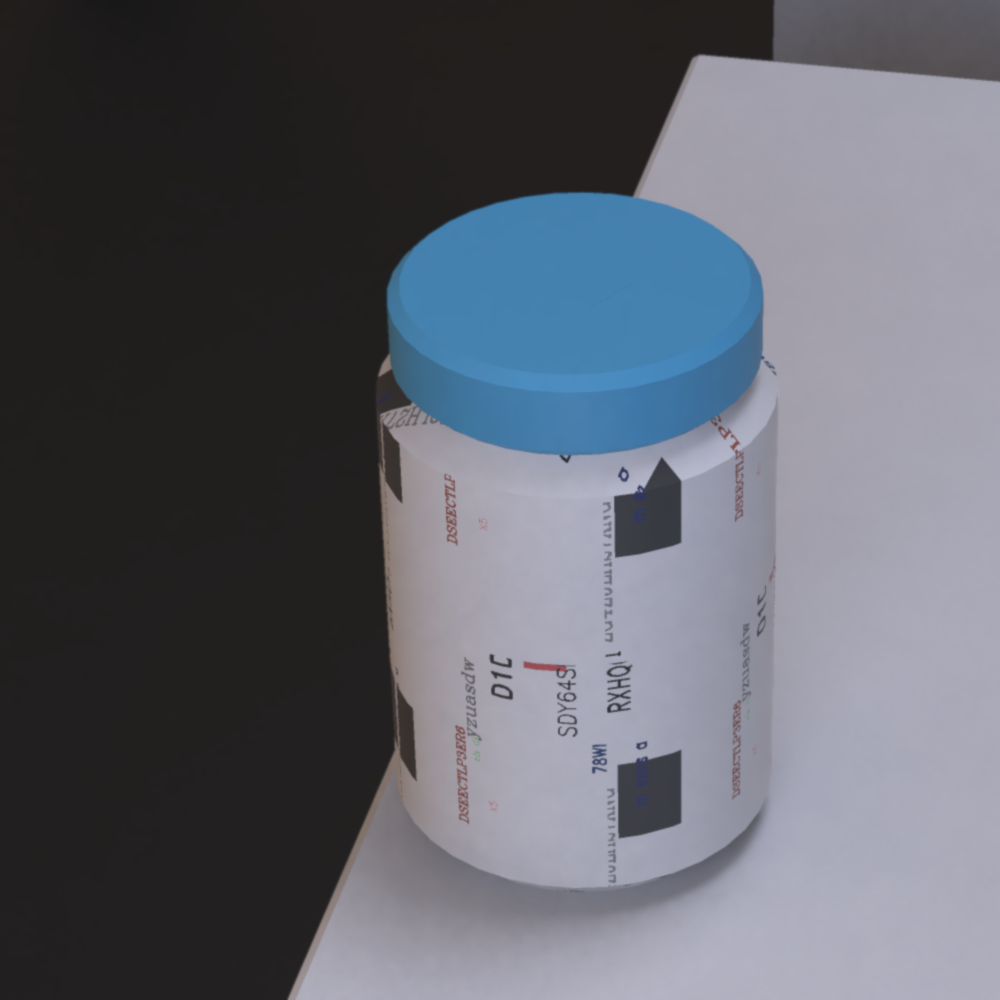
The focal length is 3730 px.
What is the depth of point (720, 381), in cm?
58.6
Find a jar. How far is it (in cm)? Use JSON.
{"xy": [579, 538], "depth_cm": 58.7}
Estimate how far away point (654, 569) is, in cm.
59.3
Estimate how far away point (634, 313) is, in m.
0.590
